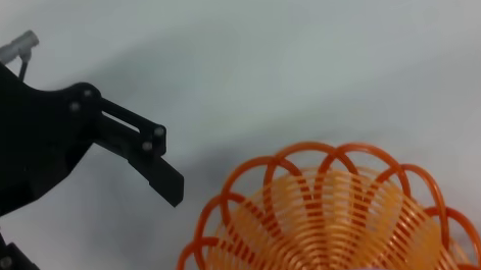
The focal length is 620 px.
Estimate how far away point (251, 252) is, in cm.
29.8
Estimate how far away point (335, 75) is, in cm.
39.4
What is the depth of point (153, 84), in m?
0.452
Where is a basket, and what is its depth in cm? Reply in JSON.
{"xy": [325, 227], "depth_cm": 30.0}
